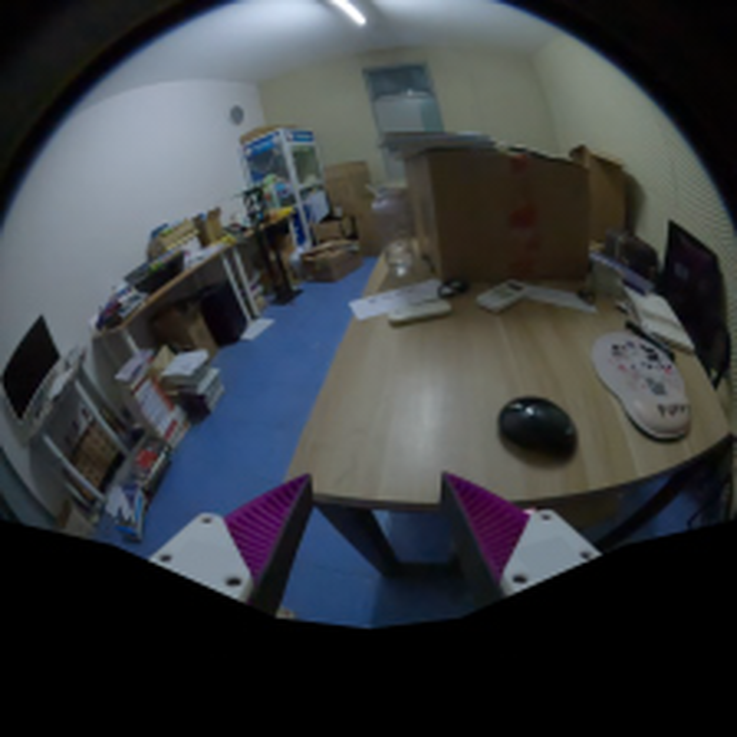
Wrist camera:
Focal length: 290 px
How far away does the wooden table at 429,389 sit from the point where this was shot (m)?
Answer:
Close to 0.386 m.
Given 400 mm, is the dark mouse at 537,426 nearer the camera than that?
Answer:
Yes
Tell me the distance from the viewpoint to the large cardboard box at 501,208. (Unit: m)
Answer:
0.498 m from the camera.
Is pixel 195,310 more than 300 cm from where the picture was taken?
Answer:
No
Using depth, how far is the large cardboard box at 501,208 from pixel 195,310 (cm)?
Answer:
Somewhere around 208.6 cm.
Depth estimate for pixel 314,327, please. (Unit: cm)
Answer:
Close to 210.6 cm.
